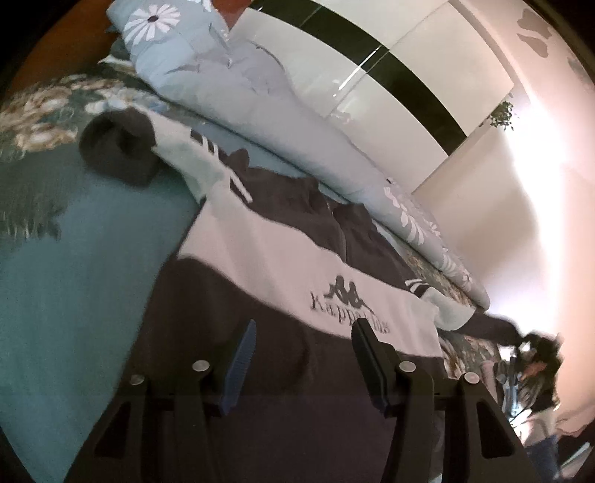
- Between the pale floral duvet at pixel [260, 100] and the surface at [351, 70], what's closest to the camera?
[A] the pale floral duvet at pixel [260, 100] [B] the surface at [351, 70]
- [A]
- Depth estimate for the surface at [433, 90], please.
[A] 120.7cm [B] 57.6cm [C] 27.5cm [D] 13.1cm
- [A]
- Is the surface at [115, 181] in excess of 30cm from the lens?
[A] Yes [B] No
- [B]
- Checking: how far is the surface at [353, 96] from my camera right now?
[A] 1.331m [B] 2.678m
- [A]
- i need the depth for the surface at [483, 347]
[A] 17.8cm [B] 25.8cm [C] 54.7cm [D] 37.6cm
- [C]
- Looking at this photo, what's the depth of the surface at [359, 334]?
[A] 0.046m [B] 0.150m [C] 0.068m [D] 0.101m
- [D]
